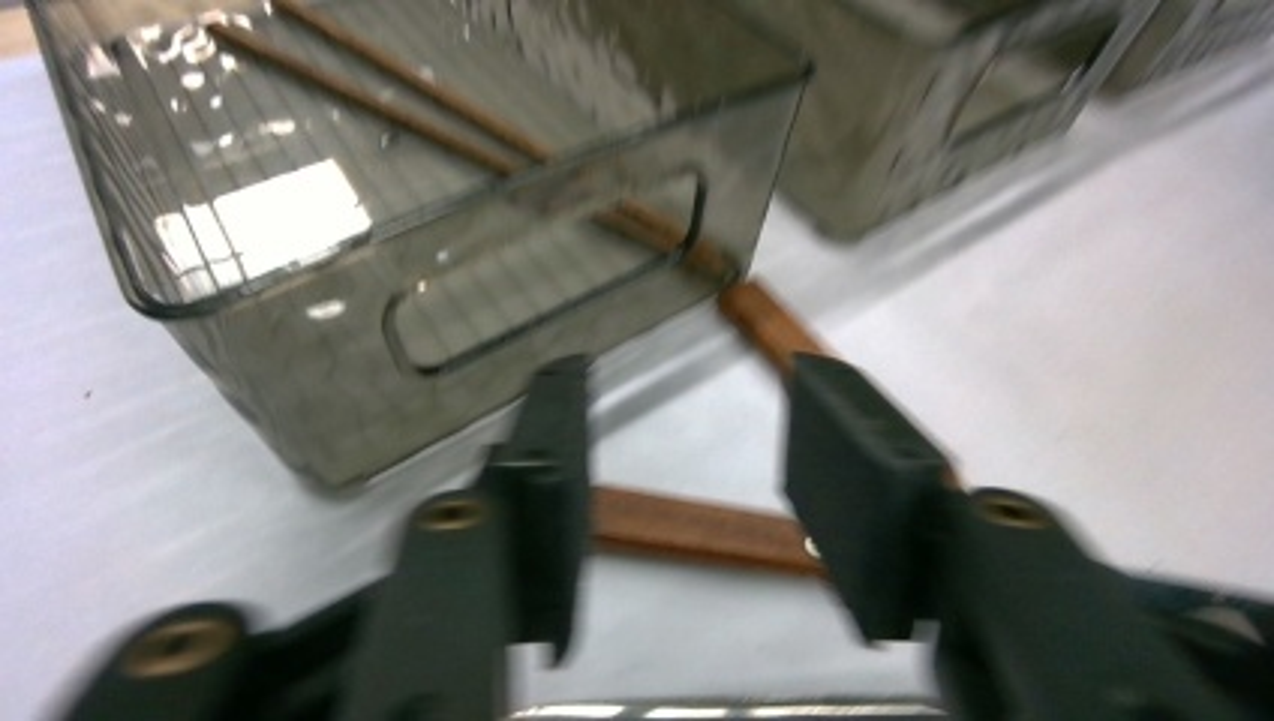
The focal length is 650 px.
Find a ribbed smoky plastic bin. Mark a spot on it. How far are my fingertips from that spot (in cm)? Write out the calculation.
Where the fingertips would meet: at (692, 404), depth ≈ 11.4 cm
Ribbed smoky plastic bin: at (374, 259), depth ≈ 12.0 cm
Forward = object depth - fingertip depth = 12.0 - 11.4 = 0.6 cm
Right of the fingertips ≈ -5.8 cm
Down from the fingertips ≈ -2.6 cm
Distance = sqrt(forward^2 + right^2 + down^2) = sqrt(0.6^2 + (-5.8)^2 + (-2.6)^2) = 6.4 cm
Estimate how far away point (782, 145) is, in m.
0.173
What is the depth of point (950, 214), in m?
0.248
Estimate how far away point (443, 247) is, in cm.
12.8
